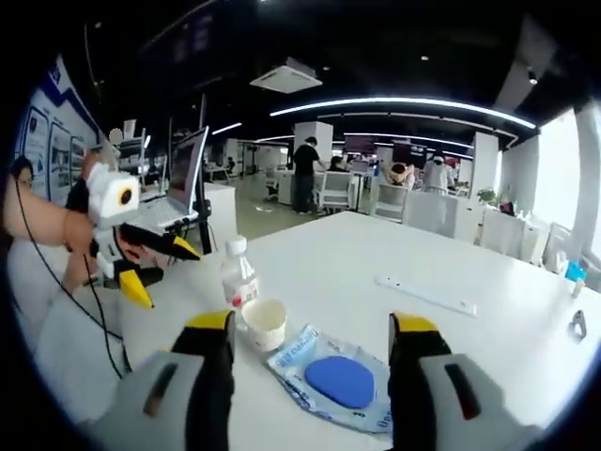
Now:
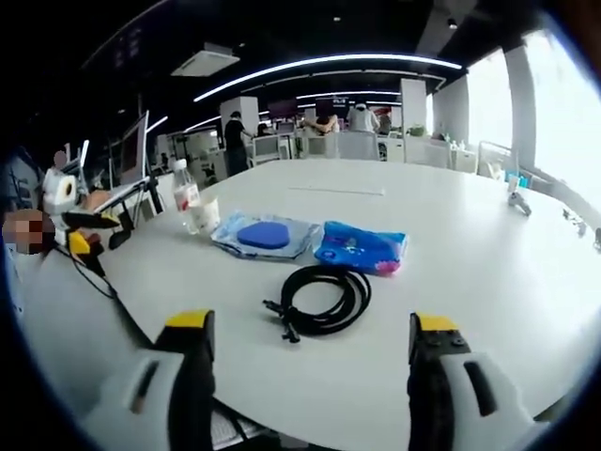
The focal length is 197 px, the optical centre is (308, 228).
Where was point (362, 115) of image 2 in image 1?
[438, 169]
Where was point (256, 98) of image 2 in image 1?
[332, 126]
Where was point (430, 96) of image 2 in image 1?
[500, 153]
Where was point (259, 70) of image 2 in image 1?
[340, 99]
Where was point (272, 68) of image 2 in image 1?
[353, 99]
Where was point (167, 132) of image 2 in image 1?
[238, 137]
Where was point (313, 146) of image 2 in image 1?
[383, 193]
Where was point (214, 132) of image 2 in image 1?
[285, 150]
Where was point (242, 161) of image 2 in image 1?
[308, 188]
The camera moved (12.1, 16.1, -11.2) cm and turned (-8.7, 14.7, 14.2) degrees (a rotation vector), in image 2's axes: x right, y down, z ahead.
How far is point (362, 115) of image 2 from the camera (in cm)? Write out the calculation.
Same point in image 1: (438, 169)
Lens distortion: too large to triangulate
Estimated depth ≈ 239.4 cm
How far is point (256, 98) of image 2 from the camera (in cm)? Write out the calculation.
Same point in image 1: (332, 126)
Lens distortion: too large to triangulate
Estimated depth ≈ 513.7 cm
